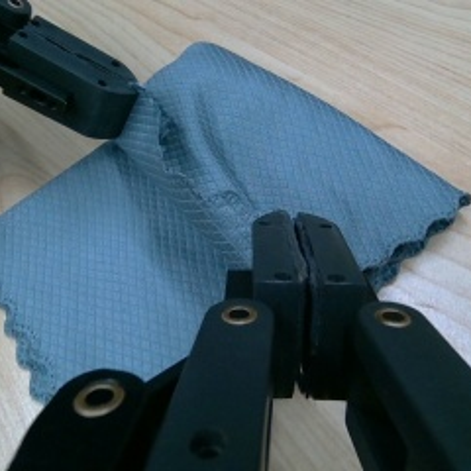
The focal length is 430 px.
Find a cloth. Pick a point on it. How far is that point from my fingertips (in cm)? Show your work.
Where the fingertips would meet: pixel (290, 260), depth ~ 11.2 cm
Cloth: pixel (104, 258), depth ~ 14.7 cm
Forward = object depth - fingertip depth = 14.7 - 11.2 = 3.5 cm
Right of the fingertips ~ -6.1 cm
Down from the fingertips ~ 0.1 cm
Total distance = sqrt(forward**2 + right**2 + down**2) = sqrt(3.5**2 + (-6.1)**2 + 0.1**2) = 7.0 cm
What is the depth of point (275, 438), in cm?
11.1
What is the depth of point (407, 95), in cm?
17.8
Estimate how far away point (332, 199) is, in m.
0.126
